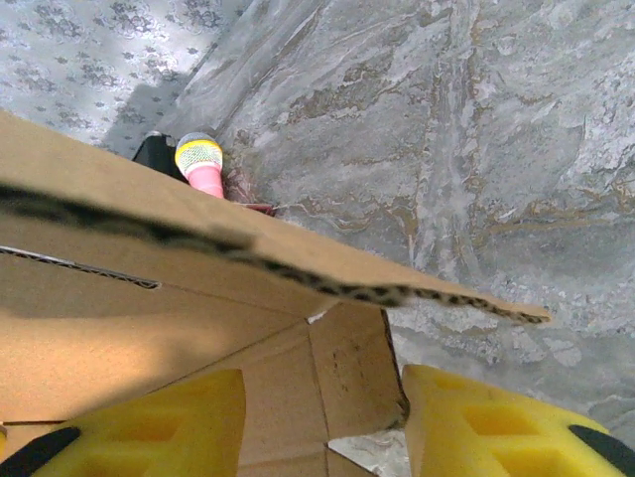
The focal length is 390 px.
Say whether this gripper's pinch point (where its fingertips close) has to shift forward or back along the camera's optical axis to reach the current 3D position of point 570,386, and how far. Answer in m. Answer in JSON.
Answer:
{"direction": "forward", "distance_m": 0.090}

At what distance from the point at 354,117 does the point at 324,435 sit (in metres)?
0.255

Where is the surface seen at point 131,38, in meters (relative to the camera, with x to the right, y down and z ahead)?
(-0.246, -0.263, 0.504)

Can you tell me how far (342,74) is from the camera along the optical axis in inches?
13.06

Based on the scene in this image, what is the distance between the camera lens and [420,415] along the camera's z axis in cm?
7.7

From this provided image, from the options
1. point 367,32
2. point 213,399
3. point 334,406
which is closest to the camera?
point 213,399

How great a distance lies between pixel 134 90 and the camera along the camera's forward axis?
0.586 m

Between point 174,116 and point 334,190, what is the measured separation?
38.4cm

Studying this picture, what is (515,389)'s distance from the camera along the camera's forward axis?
200 mm

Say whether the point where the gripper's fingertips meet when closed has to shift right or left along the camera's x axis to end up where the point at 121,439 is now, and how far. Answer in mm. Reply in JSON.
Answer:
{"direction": "left", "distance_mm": 34}

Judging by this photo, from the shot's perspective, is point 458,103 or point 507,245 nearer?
point 507,245

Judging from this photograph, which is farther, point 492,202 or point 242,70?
point 242,70

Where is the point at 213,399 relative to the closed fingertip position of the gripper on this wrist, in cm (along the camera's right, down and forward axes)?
(-2.1, -0.4, -1.9)

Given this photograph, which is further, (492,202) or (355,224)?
(355,224)

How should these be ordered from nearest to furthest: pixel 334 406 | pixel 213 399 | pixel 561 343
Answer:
pixel 213 399 → pixel 334 406 → pixel 561 343

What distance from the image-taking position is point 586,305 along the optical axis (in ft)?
0.602

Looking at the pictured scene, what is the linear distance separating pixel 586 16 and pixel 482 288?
0.155 metres

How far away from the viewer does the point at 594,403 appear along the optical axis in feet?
0.577

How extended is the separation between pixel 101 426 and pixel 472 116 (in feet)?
0.804

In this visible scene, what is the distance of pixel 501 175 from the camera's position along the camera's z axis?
0.222m

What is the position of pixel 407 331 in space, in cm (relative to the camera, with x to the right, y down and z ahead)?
(5.7, 6.0, 25.0)

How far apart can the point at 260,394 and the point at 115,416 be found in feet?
0.235

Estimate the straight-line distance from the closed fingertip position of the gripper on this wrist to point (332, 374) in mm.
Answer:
19

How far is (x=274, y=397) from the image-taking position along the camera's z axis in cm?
12.9

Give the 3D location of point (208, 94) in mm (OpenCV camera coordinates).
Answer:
(-146, -191, 512)

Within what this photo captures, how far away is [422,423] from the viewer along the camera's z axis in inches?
2.96

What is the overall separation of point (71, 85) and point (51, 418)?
20.07 inches
